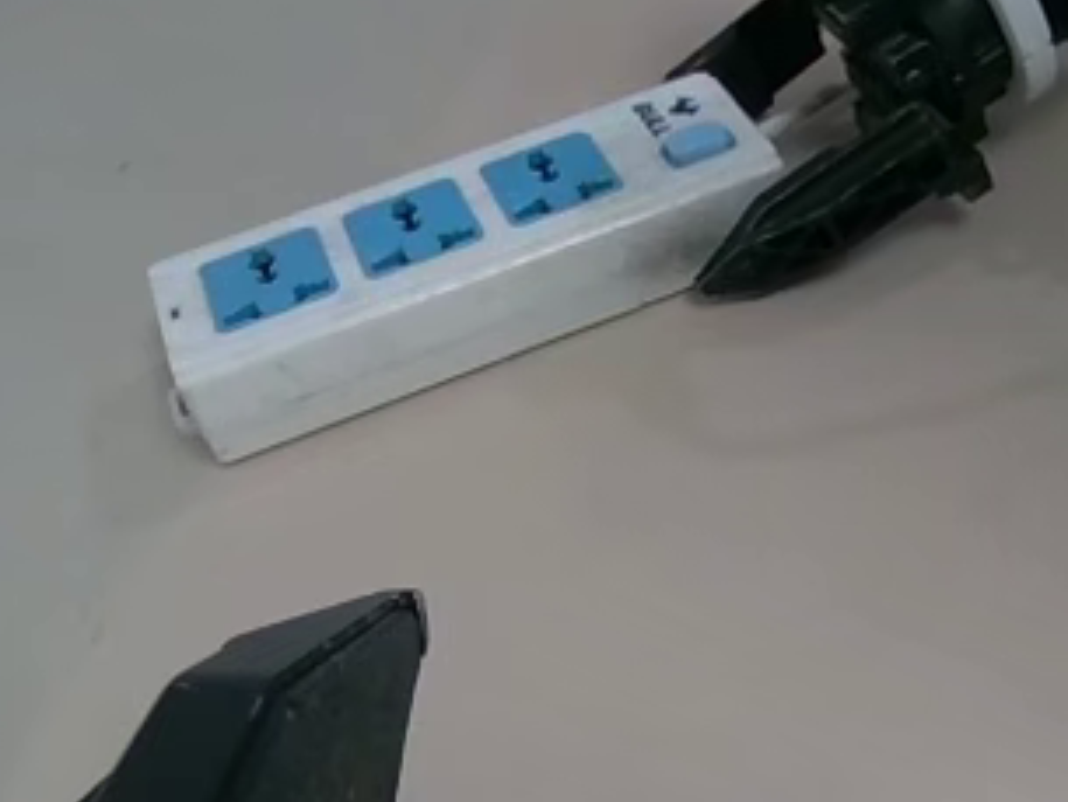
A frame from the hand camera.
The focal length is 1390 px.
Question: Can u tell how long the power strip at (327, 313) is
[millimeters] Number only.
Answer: 174

